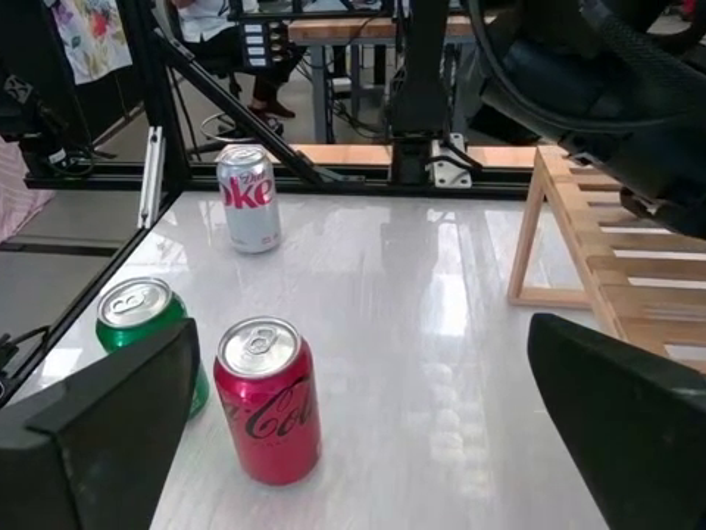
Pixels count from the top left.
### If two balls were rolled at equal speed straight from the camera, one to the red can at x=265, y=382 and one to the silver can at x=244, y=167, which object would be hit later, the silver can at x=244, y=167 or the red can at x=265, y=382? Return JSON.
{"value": "the silver can"}

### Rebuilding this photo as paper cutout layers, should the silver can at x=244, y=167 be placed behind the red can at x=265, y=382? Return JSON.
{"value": "yes"}

